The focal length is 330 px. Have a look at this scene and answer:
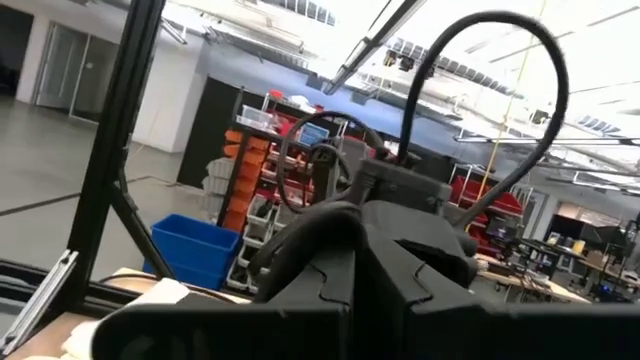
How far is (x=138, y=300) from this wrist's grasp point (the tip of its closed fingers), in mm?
537

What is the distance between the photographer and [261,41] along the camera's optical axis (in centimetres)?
493.5

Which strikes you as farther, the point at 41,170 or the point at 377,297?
the point at 41,170

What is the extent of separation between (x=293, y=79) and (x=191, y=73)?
1632 mm

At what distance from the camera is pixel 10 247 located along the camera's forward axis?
2027mm

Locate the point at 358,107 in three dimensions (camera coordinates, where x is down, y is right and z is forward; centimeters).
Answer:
(-119.1, 59.8, 520.3)

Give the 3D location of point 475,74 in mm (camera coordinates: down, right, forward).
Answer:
(-1375, 1981, 4127)

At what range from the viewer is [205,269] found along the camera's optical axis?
6.818 feet

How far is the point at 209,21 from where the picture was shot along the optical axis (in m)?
5.032

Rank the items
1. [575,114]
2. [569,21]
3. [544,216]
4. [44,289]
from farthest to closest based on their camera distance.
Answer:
[544,216]
[575,114]
[569,21]
[44,289]

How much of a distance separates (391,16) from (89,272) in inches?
138.51

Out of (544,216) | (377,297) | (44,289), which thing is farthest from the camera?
(544,216)

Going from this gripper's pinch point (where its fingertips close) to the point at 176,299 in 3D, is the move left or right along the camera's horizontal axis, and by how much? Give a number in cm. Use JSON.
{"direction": "left", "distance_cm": 23.7}

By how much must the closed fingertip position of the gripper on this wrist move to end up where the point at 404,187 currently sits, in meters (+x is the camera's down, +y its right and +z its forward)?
(-0.015, 0.042, 0.094)

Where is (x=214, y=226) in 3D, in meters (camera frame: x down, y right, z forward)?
(0.326, -0.775, 2.342)

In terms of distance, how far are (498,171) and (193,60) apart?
5.284m

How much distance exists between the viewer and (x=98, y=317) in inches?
21.48

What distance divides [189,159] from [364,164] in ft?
14.170

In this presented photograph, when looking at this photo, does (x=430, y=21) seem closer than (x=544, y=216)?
Yes

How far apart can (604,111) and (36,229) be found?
20.436ft

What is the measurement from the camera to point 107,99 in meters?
0.496

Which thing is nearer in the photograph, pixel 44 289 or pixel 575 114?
pixel 44 289

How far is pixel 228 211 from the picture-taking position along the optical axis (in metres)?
2.572

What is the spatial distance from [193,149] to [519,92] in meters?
4.279

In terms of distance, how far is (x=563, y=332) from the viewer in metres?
0.035

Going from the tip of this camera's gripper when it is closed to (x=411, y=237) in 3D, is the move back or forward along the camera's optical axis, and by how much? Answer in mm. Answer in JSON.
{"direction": "forward", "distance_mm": 39}

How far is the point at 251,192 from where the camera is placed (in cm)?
251.0
